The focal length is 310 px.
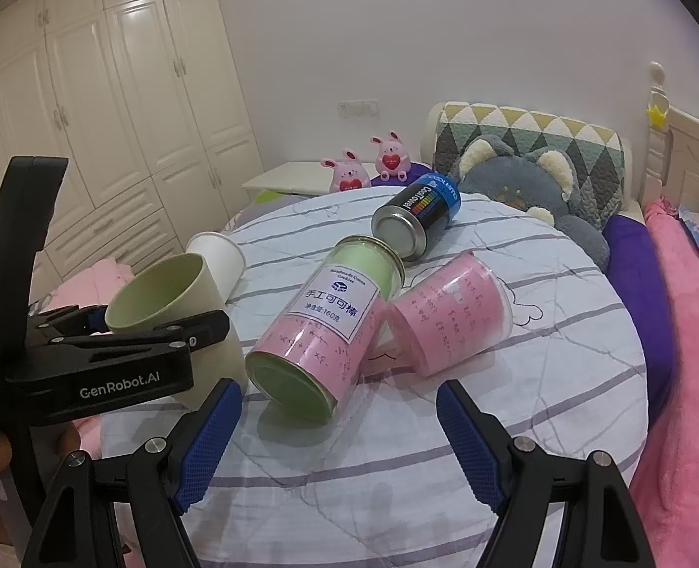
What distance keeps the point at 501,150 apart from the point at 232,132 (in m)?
1.724

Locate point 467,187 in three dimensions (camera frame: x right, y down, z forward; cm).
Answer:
(35.2, -29.2, 83.7)

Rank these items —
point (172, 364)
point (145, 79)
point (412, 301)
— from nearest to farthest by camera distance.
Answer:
point (172, 364) → point (412, 301) → point (145, 79)

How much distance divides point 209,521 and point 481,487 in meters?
0.162

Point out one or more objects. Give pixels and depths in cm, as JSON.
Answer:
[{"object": "green-and-pink labelled jar", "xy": [317, 331], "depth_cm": 17.3}, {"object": "green cup", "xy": [163, 294], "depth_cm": 20.0}]

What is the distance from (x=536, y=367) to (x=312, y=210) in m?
0.383

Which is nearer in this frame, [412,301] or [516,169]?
[412,301]

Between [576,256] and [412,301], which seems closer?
[412,301]

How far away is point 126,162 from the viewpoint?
1.317 m

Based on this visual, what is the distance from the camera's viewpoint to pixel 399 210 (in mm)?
292

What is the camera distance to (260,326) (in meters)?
0.272

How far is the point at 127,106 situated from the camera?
1.186m

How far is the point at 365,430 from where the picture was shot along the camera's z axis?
0.177m

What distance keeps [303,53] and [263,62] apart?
0.355m

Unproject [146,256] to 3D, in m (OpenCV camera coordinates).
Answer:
(-1.259, -0.192, 1.601)

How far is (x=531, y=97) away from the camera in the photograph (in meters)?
0.797

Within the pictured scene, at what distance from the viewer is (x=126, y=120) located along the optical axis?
1.216 meters

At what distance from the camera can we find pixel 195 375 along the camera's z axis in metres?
0.167
